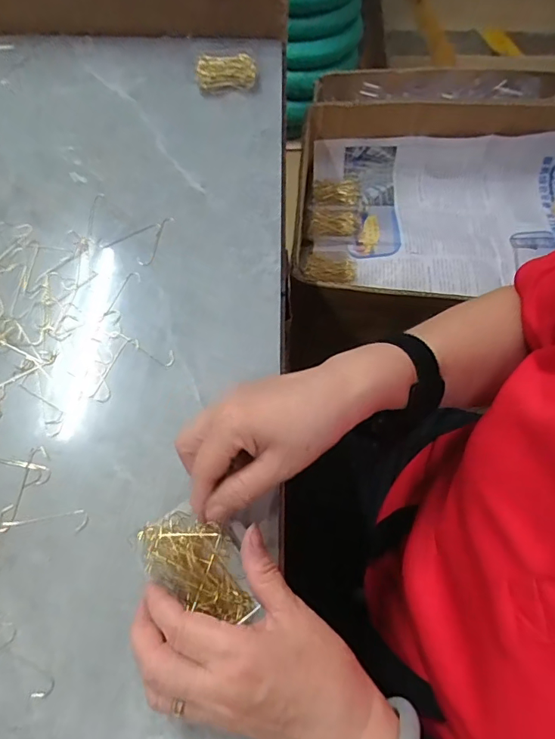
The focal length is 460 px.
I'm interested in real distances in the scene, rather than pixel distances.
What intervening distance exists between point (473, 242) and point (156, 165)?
0.474 metres

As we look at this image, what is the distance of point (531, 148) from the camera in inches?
28.16

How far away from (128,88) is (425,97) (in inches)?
32.92

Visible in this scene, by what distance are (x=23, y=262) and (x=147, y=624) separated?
35.0cm

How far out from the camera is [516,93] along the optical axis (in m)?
1.092

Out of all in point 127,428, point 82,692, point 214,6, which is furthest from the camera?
point 214,6

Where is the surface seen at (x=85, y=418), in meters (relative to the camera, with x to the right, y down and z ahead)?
(-0.153, 0.039, 0.364)

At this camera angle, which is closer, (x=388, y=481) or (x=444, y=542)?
(x=444, y=542)

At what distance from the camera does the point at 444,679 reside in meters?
0.282

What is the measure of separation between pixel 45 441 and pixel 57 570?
0.097 m

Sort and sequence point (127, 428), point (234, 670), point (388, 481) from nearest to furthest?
point (234, 670)
point (127, 428)
point (388, 481)

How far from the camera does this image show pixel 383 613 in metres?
0.397

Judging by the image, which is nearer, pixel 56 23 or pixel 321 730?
pixel 321 730

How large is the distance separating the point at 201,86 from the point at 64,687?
62.2cm

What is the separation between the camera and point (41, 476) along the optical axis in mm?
344

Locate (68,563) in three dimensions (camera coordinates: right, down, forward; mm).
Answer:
(-145, 134, 316)

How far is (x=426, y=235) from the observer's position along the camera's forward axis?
0.700 m

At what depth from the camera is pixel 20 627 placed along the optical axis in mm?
298

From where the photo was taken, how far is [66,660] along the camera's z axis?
0.290m

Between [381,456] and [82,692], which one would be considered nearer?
[82,692]

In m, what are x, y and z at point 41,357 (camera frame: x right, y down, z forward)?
(-0.201, -0.011, 0.390)

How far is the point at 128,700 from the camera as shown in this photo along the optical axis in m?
0.282

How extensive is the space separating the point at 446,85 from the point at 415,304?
852 mm
